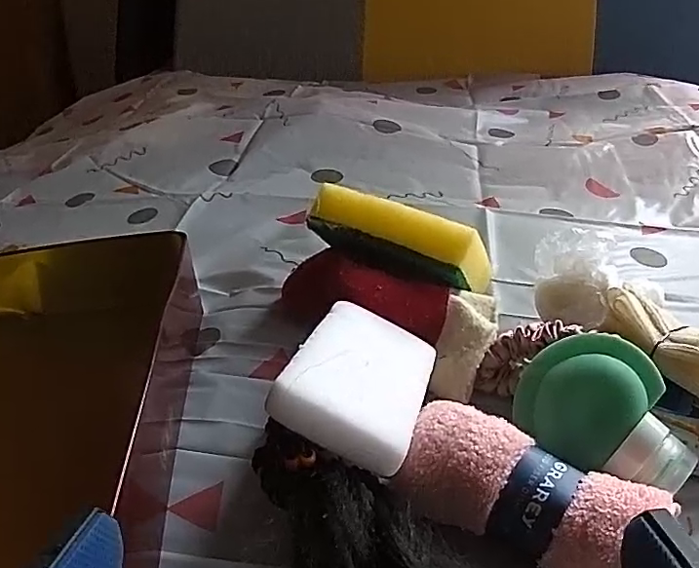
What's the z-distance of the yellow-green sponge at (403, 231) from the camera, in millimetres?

It's roughly 329 millimetres from the lens.

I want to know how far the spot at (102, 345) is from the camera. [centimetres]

34.0 centimetres, roughly.

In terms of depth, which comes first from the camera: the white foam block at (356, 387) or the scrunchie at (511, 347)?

Going with the white foam block.

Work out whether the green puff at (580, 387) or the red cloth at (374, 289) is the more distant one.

I think the red cloth.

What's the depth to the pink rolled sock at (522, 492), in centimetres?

That's 20.8 centimetres.

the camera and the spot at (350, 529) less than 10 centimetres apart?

Nope

